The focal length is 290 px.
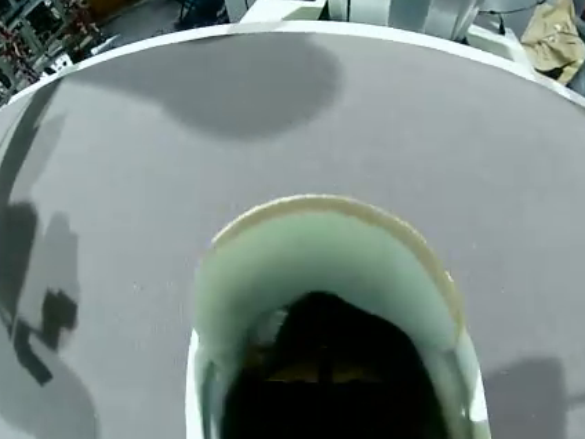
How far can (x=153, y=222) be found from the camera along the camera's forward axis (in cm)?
17.7

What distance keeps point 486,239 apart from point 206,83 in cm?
24.5

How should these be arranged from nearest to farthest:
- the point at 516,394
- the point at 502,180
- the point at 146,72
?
the point at 516,394
the point at 502,180
the point at 146,72

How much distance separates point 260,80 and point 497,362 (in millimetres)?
259

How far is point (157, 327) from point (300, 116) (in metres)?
0.164

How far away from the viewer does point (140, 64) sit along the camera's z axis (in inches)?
10.55

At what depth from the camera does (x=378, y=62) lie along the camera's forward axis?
218mm

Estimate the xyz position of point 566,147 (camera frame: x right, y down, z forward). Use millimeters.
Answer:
(239, -75, 169)

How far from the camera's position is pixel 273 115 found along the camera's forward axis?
20.1 centimetres

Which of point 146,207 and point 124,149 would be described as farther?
point 124,149

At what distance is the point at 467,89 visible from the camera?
7.88 inches

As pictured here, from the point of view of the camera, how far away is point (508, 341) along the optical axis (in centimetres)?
12.2

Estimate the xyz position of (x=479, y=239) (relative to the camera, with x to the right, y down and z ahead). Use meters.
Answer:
(0.110, 0.010, 0.148)

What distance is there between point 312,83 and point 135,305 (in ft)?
0.653

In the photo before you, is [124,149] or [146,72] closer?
[124,149]

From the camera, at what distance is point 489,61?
0.724 feet

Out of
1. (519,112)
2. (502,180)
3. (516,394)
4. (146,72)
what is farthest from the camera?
(146,72)

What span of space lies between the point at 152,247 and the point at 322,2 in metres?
0.836

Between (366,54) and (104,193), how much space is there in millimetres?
244

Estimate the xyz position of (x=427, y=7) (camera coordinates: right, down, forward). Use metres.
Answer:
(0.221, -0.399, 0.389)

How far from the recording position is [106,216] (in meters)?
0.186

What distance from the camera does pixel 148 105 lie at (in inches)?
8.99

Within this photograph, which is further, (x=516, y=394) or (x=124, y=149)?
(x=124, y=149)
